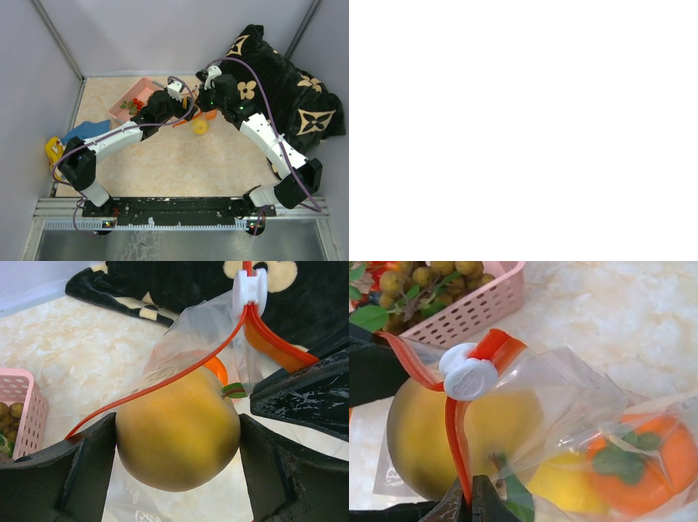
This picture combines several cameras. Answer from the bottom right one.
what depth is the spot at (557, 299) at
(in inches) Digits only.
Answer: 17.7
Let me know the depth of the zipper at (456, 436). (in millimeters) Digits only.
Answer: 125
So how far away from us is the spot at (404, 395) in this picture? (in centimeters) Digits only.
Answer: 16.8
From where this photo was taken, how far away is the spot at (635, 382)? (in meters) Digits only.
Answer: 0.411
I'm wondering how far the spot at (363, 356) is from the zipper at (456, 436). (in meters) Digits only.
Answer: 0.081
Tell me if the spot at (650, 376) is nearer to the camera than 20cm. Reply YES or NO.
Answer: NO
